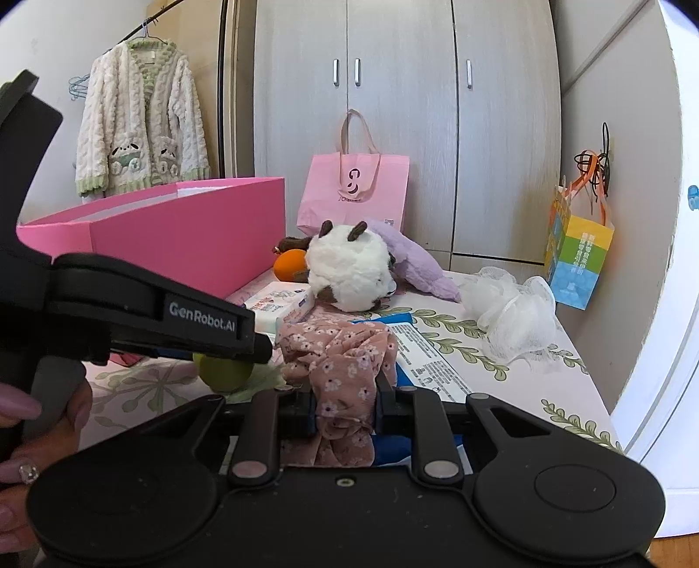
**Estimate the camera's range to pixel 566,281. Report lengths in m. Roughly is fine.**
Depth: 0.57 metres.

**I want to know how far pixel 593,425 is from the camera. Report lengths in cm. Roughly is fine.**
That's 15 centimetres.

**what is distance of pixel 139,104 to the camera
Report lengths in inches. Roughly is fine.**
Roughly 33 inches.

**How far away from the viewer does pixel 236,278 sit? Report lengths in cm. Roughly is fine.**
Roughly 33 centimetres from the viewpoint.

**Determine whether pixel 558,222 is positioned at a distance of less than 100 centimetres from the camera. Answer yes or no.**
Yes.

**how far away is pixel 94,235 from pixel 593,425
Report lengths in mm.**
Somewhere around 339 millimetres.

